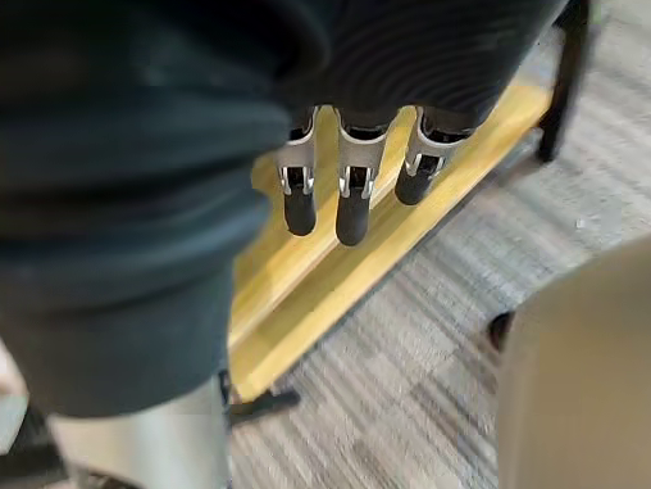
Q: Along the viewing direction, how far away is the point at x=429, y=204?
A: 19.9 in
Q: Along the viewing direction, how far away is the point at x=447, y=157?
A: 5.6 in
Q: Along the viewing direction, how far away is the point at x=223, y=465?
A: 2.7 in
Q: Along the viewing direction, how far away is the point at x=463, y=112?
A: 3.4 in
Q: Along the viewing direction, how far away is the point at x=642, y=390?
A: 5.1 in
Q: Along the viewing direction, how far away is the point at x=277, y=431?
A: 24.3 in
